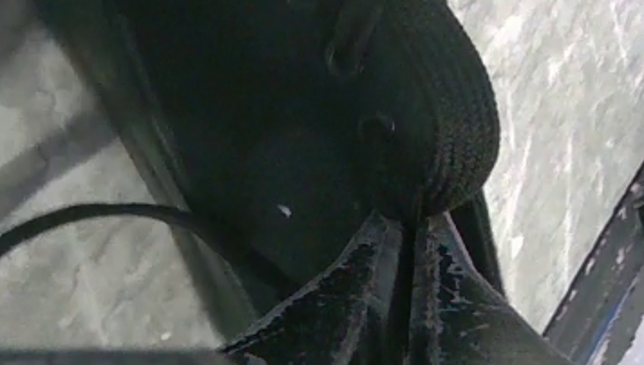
For pixel <456, 197> versus pixel <255, 174>, closer to the camera is pixel <456, 197>.
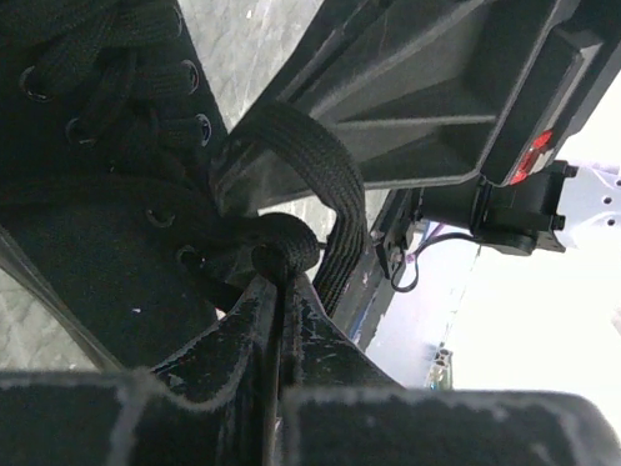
For pixel <350, 314> versus pixel <184, 148>, closer to the camera is pixel <184, 148>.
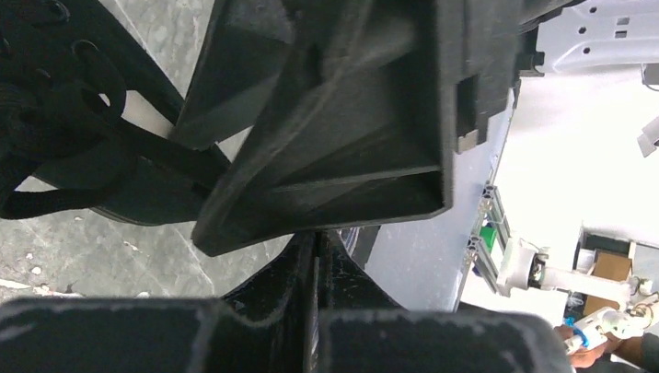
For pixel <284, 182> versus pixel <160, 261>, closer to the camera is pixel <284, 182>.
